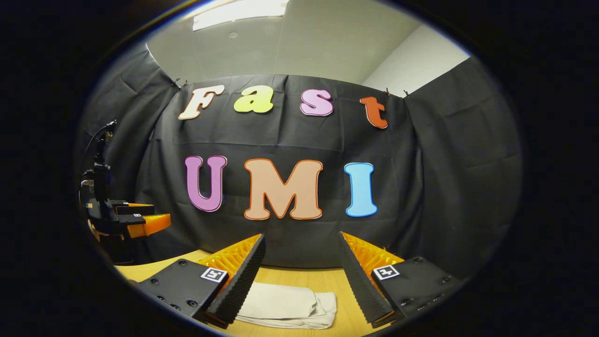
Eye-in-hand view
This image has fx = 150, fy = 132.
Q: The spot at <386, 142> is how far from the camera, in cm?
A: about 75.4 centimeters
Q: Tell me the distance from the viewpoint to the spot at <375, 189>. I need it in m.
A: about 0.678 meters
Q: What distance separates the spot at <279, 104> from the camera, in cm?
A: about 74.3 centimeters
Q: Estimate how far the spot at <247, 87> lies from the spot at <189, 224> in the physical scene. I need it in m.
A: about 0.981 meters
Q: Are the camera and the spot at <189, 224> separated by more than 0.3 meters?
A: yes
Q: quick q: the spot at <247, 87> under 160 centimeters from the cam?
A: yes
